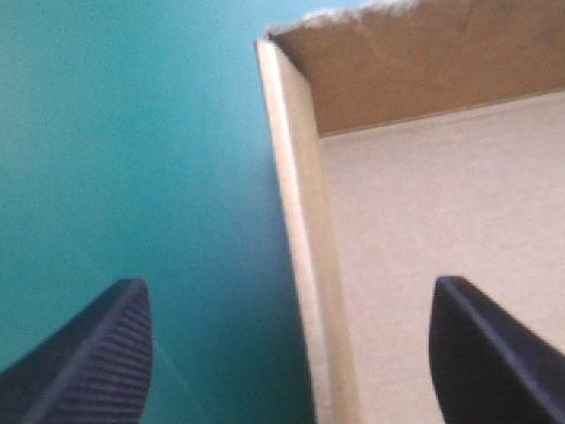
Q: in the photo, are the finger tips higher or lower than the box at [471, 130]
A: The finger tips are lower in the photo.
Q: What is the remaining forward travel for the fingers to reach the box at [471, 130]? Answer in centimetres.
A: Looks like 12.5 centimetres.
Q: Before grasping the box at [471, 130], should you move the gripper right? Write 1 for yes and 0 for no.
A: 1
